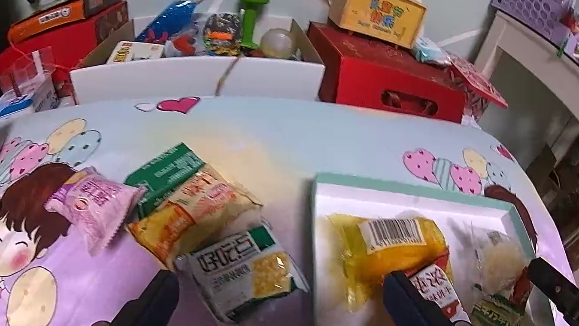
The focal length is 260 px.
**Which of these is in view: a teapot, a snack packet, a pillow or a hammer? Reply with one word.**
Packet

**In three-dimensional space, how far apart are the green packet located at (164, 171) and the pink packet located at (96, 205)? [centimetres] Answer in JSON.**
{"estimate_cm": 6.9}

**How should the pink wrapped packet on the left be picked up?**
Grip it gently by the wrapper so that whatever is inside doesn't get crushed.

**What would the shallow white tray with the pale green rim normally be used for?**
It is normally used for holding or carrying small items together.

